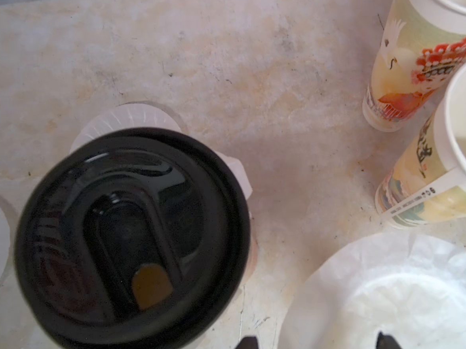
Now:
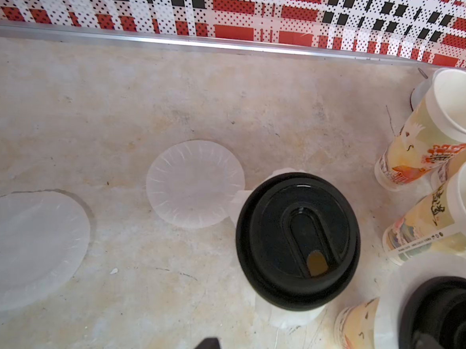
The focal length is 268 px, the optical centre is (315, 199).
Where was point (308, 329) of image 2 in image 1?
[279, 319]
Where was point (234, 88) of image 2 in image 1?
[170, 29]
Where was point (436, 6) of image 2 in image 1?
out of view
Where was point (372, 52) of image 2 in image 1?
out of view
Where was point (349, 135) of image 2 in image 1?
[326, 65]
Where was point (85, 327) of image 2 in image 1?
[21, 339]
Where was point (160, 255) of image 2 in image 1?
hidden
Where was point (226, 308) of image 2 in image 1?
hidden
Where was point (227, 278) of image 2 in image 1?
hidden
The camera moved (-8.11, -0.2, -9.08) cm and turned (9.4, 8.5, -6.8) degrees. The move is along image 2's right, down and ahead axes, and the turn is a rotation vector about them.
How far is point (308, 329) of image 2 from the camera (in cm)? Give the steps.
Match in image 1: (279, 319)
Lens distortion: small, but non-square pixels can throw off triangulation
Depth ≈ 33.0 cm
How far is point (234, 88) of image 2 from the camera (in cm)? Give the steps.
Match in image 1: (170, 29)
Lens distortion: small, but non-square pixels can throw off triangulation
Depth ≈ 42.8 cm
